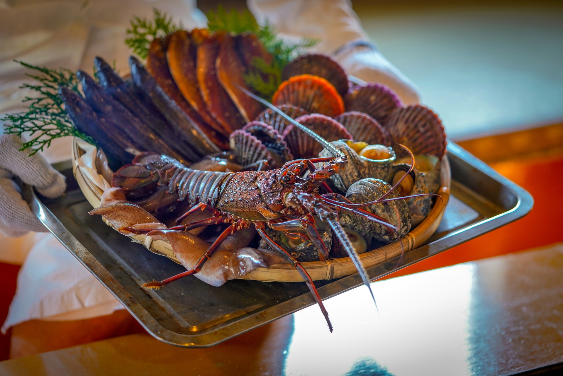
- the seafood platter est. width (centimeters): 35.2
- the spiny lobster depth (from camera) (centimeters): 66.9
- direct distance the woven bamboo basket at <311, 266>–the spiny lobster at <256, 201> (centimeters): 9.5
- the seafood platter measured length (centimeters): 58.8
